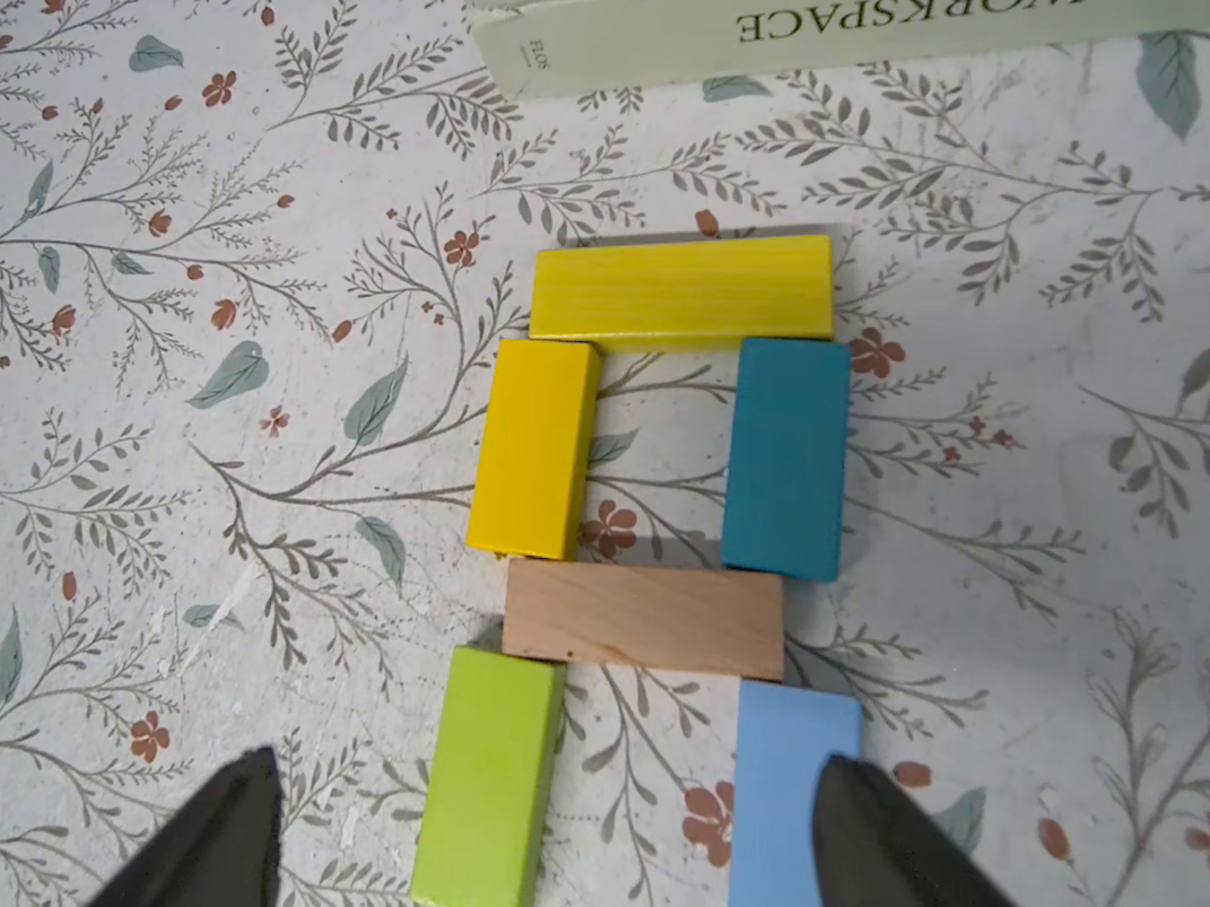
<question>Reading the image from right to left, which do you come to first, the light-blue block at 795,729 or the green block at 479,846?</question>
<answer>the light-blue block</answer>
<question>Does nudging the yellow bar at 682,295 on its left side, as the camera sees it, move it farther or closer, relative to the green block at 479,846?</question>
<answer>farther</answer>
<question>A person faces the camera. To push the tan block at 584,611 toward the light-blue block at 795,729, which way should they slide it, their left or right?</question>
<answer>left</answer>
